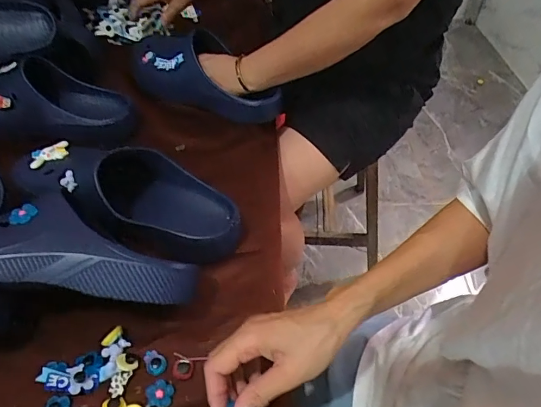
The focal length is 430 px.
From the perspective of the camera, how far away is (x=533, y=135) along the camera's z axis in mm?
302

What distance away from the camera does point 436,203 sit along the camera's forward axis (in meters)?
1.526

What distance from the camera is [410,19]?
0.614 meters

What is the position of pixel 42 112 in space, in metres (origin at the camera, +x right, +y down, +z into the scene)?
(-0.336, -0.134, 0.627)

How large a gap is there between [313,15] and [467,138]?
1.327 meters

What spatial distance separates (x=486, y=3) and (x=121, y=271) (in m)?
2.651

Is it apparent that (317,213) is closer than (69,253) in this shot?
No

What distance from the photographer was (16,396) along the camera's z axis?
411 mm

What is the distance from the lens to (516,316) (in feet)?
0.847

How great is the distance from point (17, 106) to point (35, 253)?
0.342 m

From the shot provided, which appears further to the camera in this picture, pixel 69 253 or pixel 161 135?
pixel 161 135

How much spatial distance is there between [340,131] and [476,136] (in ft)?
3.885

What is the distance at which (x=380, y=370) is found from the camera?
51.1 cm

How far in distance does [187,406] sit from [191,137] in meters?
0.405

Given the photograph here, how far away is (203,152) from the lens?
647 mm

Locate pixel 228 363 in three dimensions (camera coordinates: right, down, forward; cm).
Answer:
(-3.4, 13.0, 34.8)

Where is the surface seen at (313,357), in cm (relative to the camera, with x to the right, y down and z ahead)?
(3.5, 12.4, 34.4)

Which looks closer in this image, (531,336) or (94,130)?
(531,336)

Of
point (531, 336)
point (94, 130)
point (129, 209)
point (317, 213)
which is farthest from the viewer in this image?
point (317, 213)

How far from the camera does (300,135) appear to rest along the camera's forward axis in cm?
75.2

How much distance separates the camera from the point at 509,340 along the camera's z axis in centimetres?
26.5

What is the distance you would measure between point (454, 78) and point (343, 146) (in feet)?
5.214

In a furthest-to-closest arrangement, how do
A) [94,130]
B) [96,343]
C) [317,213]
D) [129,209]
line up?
1. [317,213]
2. [94,130]
3. [129,209]
4. [96,343]
